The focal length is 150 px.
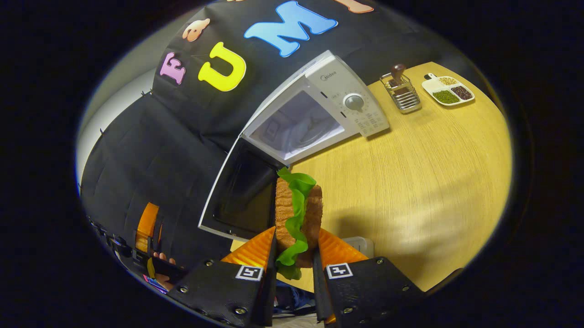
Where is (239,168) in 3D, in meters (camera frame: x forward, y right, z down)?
(0.405, -0.158, 0.004)

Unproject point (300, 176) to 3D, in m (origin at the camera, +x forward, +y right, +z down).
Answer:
(0.120, 0.006, 0.009)

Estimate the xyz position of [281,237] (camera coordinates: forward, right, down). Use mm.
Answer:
(110, -10, 67)

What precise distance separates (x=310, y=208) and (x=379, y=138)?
31.7cm

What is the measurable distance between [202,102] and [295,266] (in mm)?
1089

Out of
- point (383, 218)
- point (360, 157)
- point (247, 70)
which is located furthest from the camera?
point (247, 70)

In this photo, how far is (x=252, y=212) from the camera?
36.2cm

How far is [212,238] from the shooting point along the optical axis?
910 millimetres

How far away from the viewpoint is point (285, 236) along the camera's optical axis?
0.360 feet

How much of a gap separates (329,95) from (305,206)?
0.26 meters

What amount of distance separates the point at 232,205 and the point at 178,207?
1.03m

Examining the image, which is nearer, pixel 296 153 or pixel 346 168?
pixel 346 168

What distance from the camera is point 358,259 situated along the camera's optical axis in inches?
2.91

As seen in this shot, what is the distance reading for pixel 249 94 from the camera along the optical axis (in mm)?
684

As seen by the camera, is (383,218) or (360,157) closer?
(383,218)

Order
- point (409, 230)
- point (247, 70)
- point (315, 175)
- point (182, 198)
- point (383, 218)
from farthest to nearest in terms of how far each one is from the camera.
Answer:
point (182, 198) > point (247, 70) > point (315, 175) > point (383, 218) > point (409, 230)

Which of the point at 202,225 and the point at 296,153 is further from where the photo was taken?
the point at 296,153

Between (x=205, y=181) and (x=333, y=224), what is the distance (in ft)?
4.05

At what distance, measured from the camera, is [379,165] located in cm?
29.2

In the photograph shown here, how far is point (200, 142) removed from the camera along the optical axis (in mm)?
1006

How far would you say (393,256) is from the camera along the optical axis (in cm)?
16.1

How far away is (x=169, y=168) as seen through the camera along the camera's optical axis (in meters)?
1.01

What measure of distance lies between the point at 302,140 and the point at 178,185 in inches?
47.12
